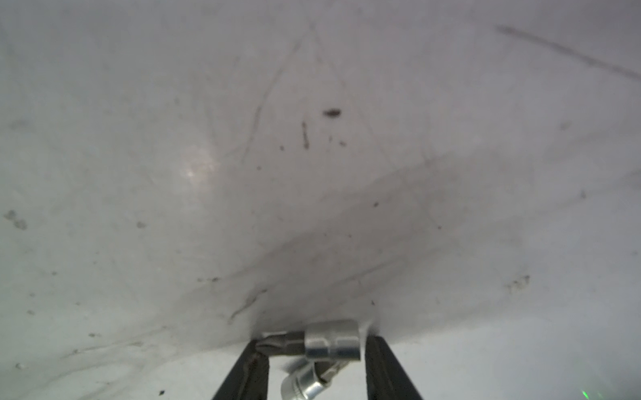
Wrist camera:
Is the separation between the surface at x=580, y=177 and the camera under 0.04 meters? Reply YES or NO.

NO

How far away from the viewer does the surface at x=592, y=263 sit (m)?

0.081 meters

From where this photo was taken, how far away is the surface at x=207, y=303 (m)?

0.078 meters

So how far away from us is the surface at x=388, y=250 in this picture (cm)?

7.2 centimeters

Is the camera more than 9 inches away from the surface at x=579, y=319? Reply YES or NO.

NO

